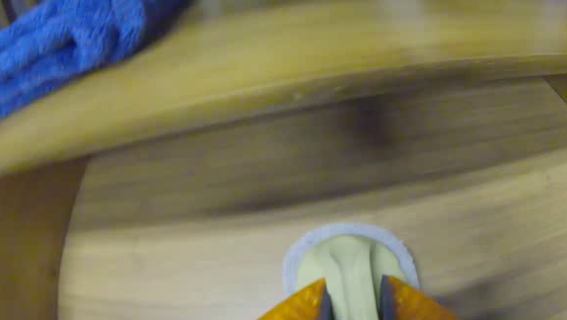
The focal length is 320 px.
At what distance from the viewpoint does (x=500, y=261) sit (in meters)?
0.150

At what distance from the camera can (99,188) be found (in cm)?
27.2

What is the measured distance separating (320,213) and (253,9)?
0.499ft

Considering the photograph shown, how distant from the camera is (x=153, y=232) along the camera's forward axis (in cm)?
22.5

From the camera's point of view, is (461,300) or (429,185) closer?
(461,300)

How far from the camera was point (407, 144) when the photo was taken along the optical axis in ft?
0.740

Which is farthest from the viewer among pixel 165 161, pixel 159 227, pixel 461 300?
pixel 165 161

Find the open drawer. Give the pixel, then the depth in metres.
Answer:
[167,270], 0.201 metres

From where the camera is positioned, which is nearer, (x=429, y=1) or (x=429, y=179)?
(x=429, y=1)

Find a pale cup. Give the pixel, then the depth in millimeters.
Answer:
(353,270), 131 millimeters

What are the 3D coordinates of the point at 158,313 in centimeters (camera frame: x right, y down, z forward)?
(-8.9, 11.2, 18.0)

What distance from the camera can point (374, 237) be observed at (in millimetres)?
172

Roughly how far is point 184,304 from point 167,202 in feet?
0.302

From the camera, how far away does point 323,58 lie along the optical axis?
0.117 meters

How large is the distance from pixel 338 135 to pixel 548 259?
0.183 metres

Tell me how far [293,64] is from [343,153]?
128 millimetres

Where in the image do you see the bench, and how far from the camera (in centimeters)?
[333,42], 12.5 centimeters

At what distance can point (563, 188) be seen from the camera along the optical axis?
166 millimetres

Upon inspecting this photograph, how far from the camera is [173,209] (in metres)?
0.235

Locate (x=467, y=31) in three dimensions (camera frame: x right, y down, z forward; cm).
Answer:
(8.0, -6.9, 11.9)

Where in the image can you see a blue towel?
(68,32)
